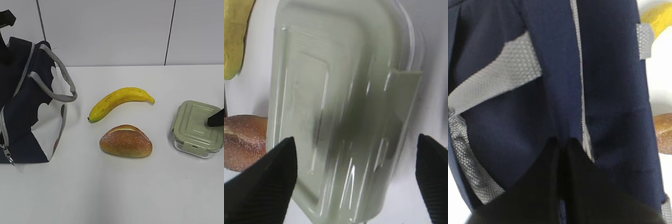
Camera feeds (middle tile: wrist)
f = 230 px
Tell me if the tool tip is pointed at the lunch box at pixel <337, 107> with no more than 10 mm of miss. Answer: No.
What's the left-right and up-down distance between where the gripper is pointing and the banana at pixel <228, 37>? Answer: 156 mm left, 29 mm up.
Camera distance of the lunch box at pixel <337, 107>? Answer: 113 mm.
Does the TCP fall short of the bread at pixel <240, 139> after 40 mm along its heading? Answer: Yes.
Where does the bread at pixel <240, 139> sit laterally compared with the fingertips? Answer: 118 mm left.
